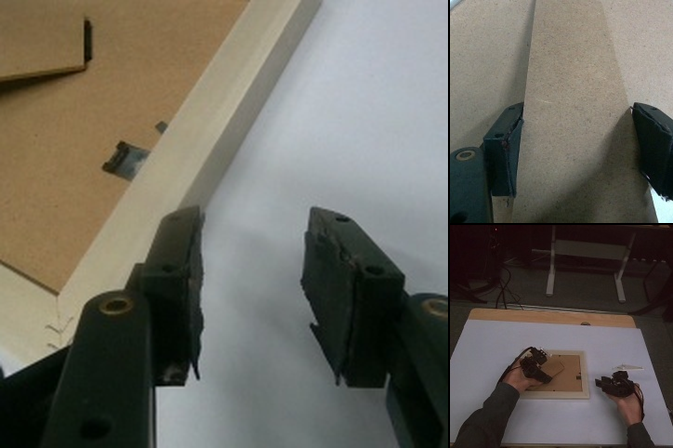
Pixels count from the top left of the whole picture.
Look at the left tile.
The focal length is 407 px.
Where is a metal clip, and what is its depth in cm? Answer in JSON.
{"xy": [126, 159], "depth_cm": 16.2}
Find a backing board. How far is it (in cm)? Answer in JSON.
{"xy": [6, 176], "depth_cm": 17.3}
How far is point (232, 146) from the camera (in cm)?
16.1
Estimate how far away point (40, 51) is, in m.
0.19
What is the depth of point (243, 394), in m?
0.13
